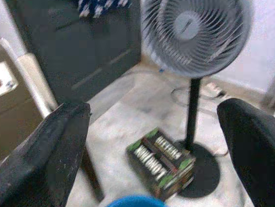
[request] What's your best estimate of how long the box at <162, 162> is? Give it in inches.
[reply] 10.2 inches
[request] how wide would u say the box at <162, 162> is
Give it in inches.
[reply] 7.2 inches
[request] Looking at this photo, what's the depth of the box at <162, 162>? Give it in inches.
[reply] 29.8 inches
